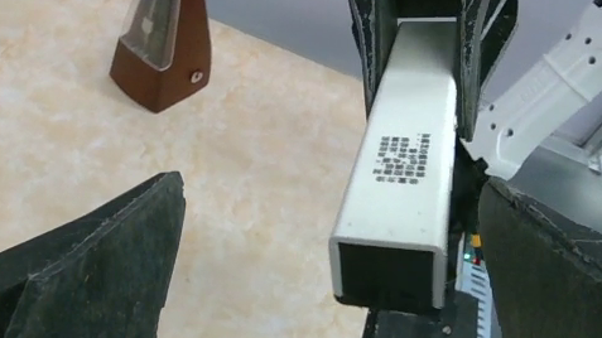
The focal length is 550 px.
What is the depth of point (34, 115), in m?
0.633
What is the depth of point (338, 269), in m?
0.140
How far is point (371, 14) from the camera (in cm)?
21.6
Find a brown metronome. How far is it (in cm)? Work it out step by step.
Location: (162, 59)
Endpoints: (128, 12), (210, 41)
Span in pixels = sqrt((210 - 128)**2 + (41 - 12)**2) = 87 px
Actual span ~ 10.3 cm
Depth = focal length * actual span / span in pixels = 550 * 10.3 / 87 = 65.1 cm
